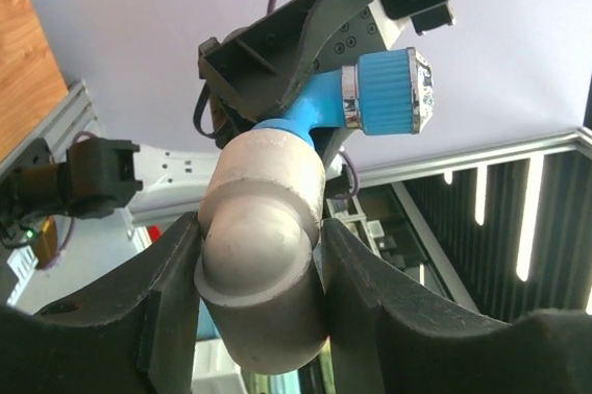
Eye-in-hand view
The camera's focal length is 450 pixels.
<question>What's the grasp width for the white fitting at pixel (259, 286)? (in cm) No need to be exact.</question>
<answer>The white fitting at pixel (259, 286) is roughly 3 cm across.</answer>
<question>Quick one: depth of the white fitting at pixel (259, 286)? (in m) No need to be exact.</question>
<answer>The distance from the camera to the white fitting at pixel (259, 286) is 0.12 m.</answer>
